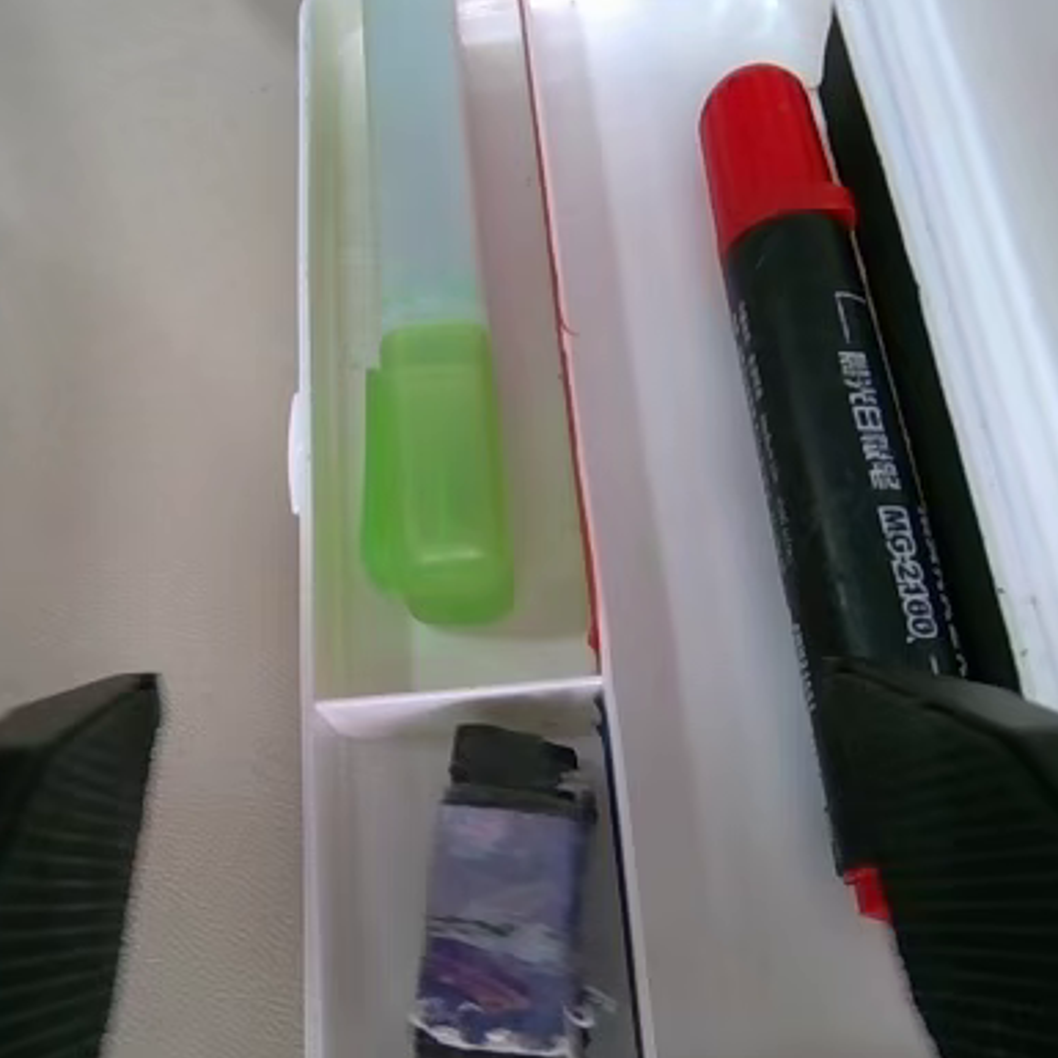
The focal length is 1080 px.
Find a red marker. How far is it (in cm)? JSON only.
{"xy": [817, 443], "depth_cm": 14.2}
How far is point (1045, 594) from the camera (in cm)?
13.2
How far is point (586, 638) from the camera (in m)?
0.151
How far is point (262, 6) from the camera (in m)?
0.214
